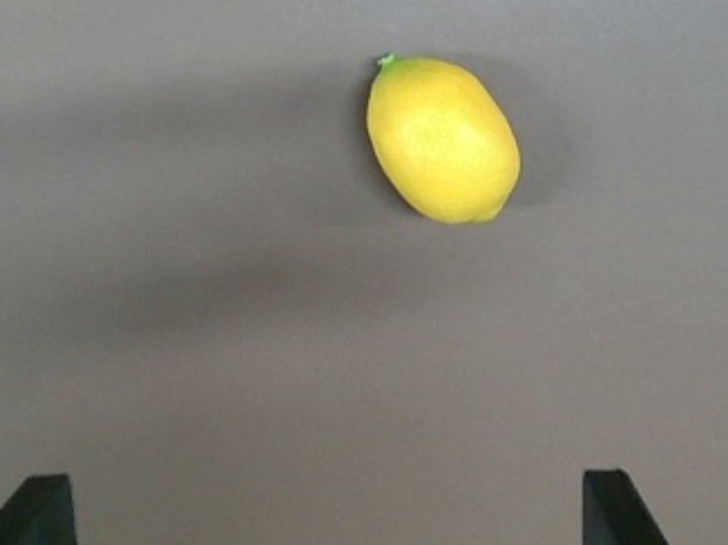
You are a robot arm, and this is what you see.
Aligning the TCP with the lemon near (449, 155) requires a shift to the right.
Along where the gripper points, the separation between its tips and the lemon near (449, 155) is 23.7 cm.
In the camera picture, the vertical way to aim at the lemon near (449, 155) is up.
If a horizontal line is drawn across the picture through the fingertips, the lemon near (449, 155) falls above it.
